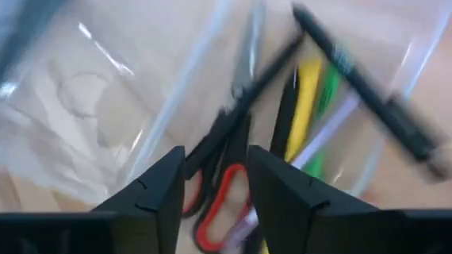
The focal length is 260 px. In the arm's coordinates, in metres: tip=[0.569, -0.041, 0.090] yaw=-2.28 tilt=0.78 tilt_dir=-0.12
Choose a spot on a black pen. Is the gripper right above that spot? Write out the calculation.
Black pen: at (414, 136)
Spot straight below the gripper: (271, 170)
Error right in the image ≈ 0.086 m
Error up in the image ≈ 0.018 m
Image right, in the arm's axes = (cos(yaw), sin(yaw)) = (cos(-2.28), sin(-2.28)) = (-0.651, -0.759)
Image up, in the arm's axes = (-sin(yaw), cos(yaw)) = (0.759, -0.651)
Move = error right × image right + error up × image up = 0.086 × (-0.651, -0.759) + 0.018 × (0.759, -0.651) = (-0.042, -0.077) m
New position = tip + move = (0.569, -0.041) + (-0.042, -0.077) = (0.527, -0.118) m
Length of the move = √((-0.042)² + (-0.077)²) = 0.088 m
Lined up (within 0.02 m)? 0.088 ≥ 0.02, so no
